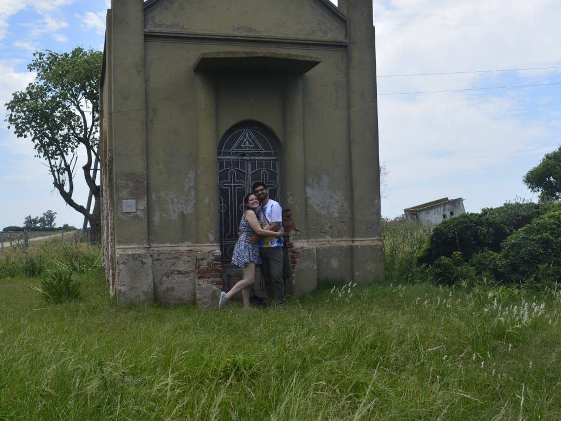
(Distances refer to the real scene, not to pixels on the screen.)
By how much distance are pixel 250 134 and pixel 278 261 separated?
8.12 feet

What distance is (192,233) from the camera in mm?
10436

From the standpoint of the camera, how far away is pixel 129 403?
438cm

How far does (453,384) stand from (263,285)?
19.7ft

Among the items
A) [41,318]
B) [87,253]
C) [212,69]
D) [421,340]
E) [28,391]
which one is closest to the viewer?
[28,391]

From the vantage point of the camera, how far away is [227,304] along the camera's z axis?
10.2m

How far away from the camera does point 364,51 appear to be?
1163 centimetres

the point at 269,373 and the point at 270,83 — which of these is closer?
the point at 269,373

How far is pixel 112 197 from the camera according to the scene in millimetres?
11361

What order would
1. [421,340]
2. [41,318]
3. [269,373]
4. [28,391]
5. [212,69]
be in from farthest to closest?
[212,69] > [41,318] > [421,340] > [269,373] > [28,391]

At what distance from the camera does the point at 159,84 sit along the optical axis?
1046cm

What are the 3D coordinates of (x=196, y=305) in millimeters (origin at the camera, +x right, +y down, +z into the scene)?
(-1379, 1543, 10277)

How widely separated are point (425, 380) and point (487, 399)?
21.9 inches

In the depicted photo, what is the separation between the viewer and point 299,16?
11.3m

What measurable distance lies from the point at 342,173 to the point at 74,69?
2100 centimetres

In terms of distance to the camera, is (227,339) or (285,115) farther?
(285,115)

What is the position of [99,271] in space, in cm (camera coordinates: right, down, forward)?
(-480, 160, 1650)

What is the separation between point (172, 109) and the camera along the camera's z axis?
34.5 ft

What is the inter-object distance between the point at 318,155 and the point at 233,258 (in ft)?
8.95

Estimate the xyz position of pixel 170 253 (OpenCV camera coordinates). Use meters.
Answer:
(-1.82, 0.71, 10.30)

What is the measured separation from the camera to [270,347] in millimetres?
5976

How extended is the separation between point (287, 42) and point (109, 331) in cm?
617

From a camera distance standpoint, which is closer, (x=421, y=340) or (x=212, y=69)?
(x=421, y=340)
